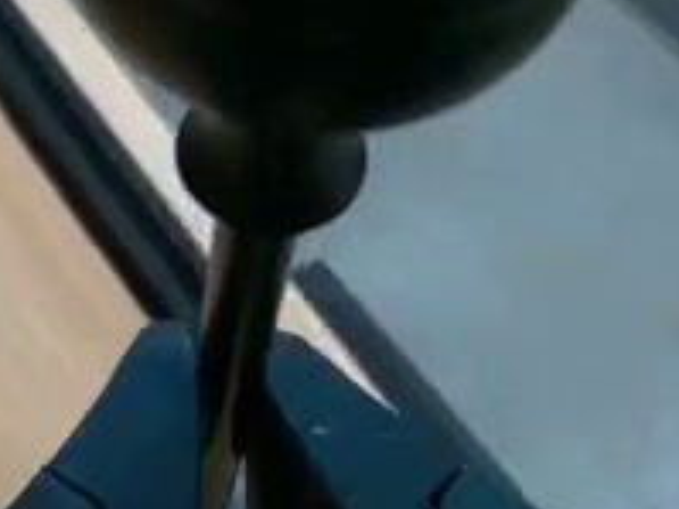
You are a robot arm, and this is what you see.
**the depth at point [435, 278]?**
135.8 cm

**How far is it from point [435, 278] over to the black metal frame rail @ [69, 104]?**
104.0 cm

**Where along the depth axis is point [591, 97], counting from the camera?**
155.0 cm

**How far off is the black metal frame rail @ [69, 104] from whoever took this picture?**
33.9 cm

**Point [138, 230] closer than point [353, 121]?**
No

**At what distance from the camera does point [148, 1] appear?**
7.0 cm

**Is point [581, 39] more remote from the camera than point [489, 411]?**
Yes

